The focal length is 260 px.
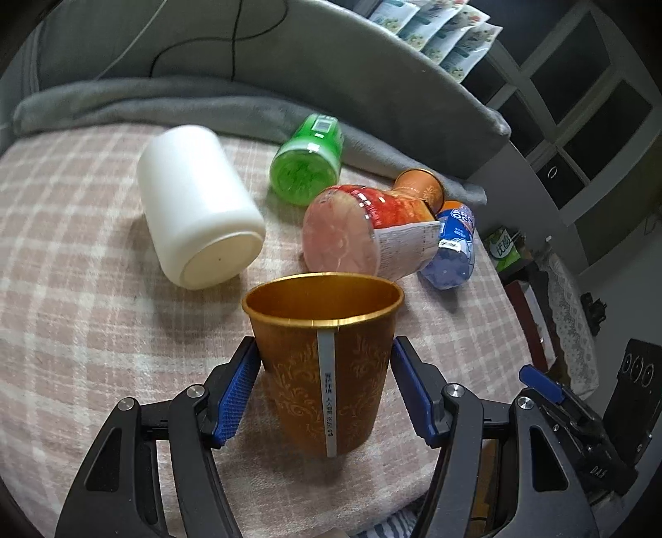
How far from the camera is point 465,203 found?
0.419 meters

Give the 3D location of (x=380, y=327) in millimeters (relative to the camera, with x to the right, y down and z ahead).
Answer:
(20, 20, 93)

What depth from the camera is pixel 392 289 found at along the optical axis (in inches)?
4.63

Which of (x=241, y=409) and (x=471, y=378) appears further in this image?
(x=471, y=378)

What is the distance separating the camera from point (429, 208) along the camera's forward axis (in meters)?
0.210

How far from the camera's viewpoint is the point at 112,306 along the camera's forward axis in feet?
0.409

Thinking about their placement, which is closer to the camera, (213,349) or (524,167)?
(213,349)

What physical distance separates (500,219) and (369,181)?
0.526 metres

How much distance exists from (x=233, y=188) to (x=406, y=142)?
1.147 feet

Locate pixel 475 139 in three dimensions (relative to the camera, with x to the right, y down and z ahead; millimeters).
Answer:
(278, -254, 367)

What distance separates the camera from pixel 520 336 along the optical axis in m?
0.333

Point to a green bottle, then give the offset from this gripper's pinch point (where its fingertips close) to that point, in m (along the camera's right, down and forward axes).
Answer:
[308,166], offset (-0.015, -0.131, 0.080)

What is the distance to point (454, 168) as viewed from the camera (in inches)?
17.06

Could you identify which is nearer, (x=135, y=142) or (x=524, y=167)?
(x=135, y=142)

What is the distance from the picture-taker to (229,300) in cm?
17.1

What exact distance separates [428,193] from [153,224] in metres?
0.274

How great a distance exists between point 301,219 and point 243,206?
0.115 meters

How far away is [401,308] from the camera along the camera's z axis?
24.3 centimetres

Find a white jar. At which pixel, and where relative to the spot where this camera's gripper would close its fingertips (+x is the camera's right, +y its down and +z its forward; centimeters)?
(195, 209), offset (-6.8, -6.9, -1.4)
